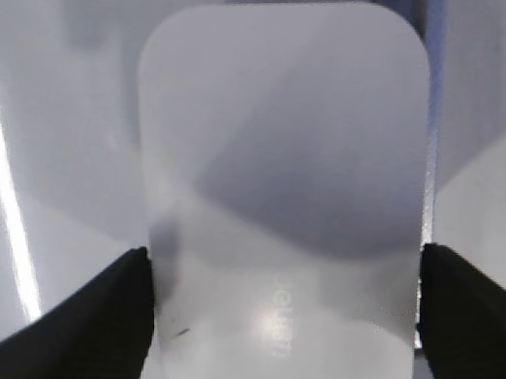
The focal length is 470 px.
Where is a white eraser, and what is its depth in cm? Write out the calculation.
Position in the image: (286, 154)
Opposite edges: (150, 214), (422, 214)
Span in the image = 422 − 150 = 272 px
Actual span ≈ 6.2 cm
Depth = focal length × actual span ÷ span in the image = 470 × 6.2 ÷ 272 = 10.7 cm
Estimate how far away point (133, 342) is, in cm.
10.4
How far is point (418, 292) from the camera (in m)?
0.111
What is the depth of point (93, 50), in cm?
13.3
